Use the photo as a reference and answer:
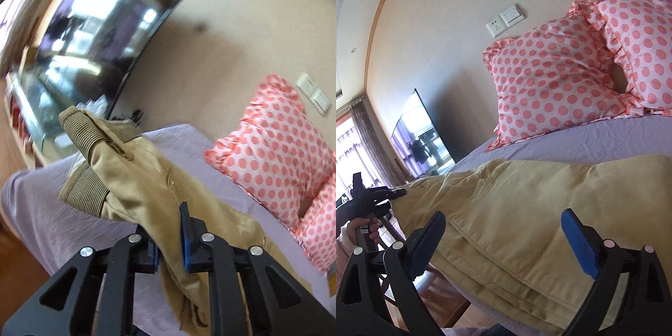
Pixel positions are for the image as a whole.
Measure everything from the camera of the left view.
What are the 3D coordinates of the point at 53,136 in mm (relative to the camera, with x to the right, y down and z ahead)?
(-498, -135, 550)

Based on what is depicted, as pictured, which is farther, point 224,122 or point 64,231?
point 224,122

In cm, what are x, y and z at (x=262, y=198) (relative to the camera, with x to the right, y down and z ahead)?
(29.2, 9.4, 42.0)

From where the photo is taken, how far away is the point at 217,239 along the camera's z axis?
71 millimetres

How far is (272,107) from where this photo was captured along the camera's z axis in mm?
430

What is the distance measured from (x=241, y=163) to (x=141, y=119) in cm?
52.1

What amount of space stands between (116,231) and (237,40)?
744 millimetres

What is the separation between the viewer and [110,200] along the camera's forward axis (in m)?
0.11

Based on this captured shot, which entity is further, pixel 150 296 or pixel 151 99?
pixel 151 99

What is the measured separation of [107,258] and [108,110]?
617 millimetres

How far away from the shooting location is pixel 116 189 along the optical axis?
9.3 cm

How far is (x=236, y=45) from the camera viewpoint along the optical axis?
0.46 metres

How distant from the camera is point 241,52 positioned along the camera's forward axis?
463 millimetres

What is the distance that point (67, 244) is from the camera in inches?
4.60

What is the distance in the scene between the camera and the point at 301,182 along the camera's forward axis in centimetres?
42.4

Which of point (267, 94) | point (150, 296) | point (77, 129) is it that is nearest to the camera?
point (77, 129)

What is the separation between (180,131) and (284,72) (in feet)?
1.65
